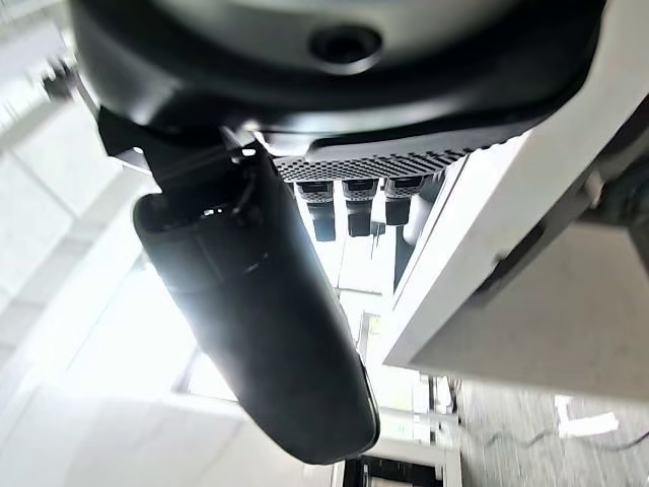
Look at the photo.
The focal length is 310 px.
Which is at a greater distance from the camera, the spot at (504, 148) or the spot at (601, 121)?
Looks like the spot at (504, 148).
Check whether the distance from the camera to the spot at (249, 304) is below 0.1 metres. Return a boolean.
true
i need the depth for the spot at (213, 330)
The spot at (213, 330) sits about 0.061 metres away.
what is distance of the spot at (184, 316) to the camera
The spot at (184, 316) sits about 0.061 metres away.
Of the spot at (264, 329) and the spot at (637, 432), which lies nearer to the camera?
The spot at (264, 329), by the look of it.
